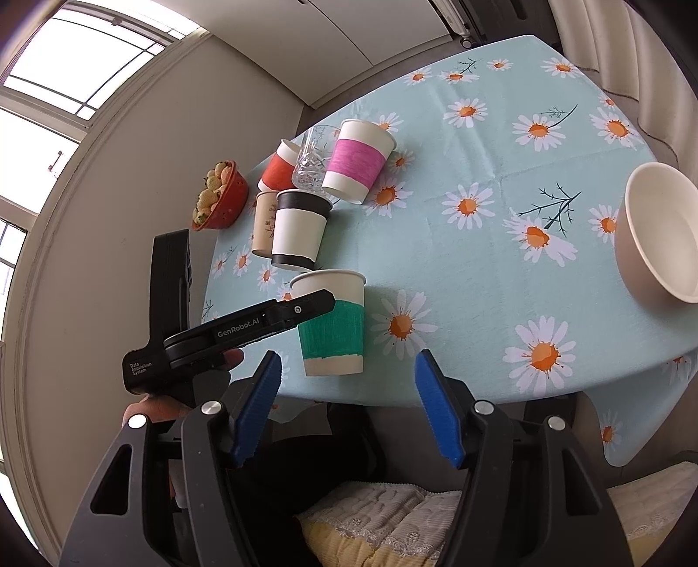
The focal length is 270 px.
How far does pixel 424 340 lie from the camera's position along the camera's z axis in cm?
22.6

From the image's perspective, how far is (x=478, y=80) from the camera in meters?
0.254

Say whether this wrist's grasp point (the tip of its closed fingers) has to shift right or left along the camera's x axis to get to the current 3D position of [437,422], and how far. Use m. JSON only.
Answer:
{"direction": "right", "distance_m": 0.030}

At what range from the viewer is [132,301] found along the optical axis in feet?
1.951

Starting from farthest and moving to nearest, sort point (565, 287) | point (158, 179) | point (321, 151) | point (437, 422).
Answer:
point (158, 179), point (321, 151), point (565, 287), point (437, 422)

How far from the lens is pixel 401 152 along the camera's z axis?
306 mm

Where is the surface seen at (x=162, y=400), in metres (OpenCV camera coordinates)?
(-0.128, 0.077, 0.142)

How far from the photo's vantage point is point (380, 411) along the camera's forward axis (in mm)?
649

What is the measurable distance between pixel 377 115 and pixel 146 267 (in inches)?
29.45

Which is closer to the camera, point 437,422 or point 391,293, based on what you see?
point 437,422

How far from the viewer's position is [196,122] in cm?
82.4

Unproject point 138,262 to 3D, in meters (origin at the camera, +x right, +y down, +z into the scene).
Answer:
(-0.621, -0.082, 0.625)

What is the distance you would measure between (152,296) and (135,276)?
67.3cm

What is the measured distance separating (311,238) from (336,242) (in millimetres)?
34

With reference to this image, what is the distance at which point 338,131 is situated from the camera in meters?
0.330

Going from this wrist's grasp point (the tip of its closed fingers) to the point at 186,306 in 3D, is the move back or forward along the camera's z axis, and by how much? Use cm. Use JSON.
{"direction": "forward", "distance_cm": 3.4}

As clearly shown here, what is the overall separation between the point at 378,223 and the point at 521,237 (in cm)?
15.9

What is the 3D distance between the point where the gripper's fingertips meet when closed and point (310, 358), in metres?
0.103

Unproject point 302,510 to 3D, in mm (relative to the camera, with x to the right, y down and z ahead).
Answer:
(-74, 378, 340)

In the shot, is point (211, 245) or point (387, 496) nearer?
point (387, 496)

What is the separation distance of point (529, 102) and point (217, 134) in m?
1.137

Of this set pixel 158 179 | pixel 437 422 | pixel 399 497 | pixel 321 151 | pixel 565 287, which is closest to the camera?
pixel 437 422

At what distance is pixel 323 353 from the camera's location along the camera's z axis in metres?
0.220

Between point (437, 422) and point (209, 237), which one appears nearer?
point (437, 422)

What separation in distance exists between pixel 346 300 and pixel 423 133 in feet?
0.791

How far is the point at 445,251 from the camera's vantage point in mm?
236

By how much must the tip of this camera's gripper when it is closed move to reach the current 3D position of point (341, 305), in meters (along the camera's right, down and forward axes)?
(-0.005, -0.023, 0.095)
